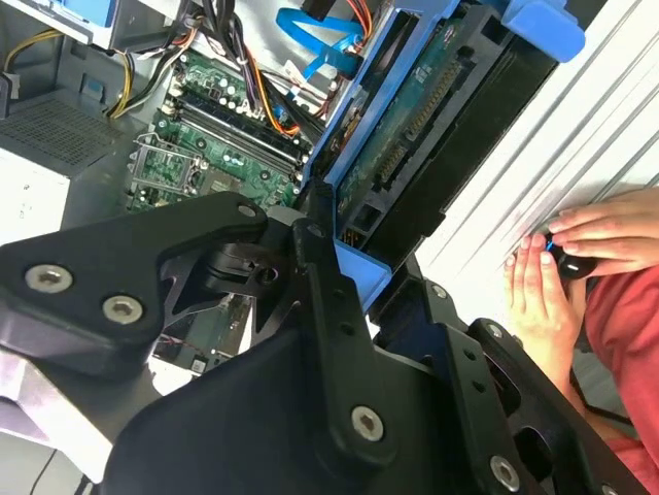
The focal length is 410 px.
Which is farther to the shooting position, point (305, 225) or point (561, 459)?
point (305, 225)

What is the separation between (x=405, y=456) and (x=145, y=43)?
331 mm

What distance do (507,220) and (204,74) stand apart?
378 mm

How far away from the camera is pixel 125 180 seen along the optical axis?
444 mm

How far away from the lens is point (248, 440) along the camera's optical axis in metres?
0.061

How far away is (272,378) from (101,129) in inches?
15.82

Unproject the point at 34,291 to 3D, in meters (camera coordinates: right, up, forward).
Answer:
(-0.045, -0.007, 0.062)

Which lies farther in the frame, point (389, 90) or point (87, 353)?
point (389, 90)

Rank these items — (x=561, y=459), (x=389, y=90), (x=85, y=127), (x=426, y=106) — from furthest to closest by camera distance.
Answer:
(x=85, y=127) → (x=389, y=90) → (x=426, y=106) → (x=561, y=459)

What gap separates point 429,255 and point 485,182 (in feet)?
0.371

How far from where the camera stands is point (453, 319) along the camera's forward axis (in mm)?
116

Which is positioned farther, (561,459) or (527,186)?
(527,186)

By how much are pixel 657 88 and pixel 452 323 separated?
461 millimetres

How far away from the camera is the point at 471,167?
112 mm

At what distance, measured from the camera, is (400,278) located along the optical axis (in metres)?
0.133

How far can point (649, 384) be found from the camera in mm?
635

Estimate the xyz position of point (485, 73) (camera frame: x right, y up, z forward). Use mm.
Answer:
(40, 43, 102)

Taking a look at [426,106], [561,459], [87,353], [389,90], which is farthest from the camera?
[389,90]

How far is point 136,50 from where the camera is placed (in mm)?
286

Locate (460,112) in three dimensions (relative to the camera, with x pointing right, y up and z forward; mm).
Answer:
(35, 35, 107)

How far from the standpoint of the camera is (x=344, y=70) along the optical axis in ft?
0.750

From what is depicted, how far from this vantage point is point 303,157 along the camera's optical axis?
0.425m
